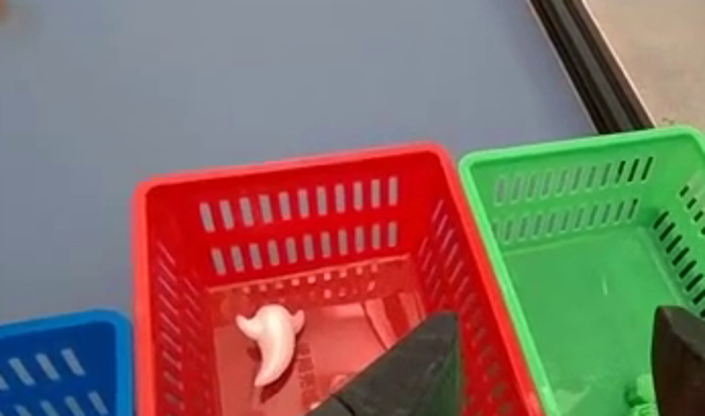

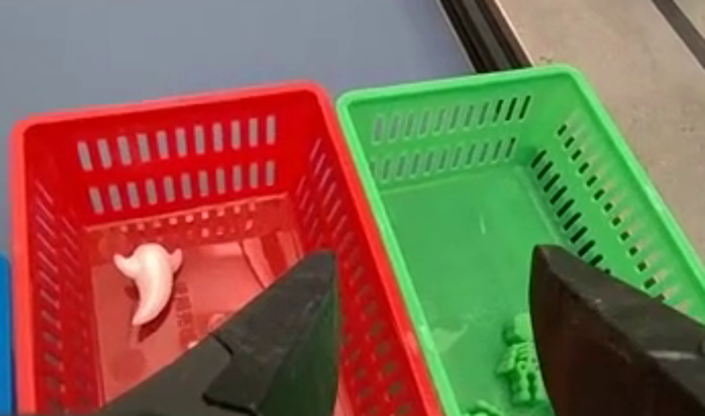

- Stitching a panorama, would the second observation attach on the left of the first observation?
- no
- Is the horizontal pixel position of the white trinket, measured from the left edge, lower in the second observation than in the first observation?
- yes
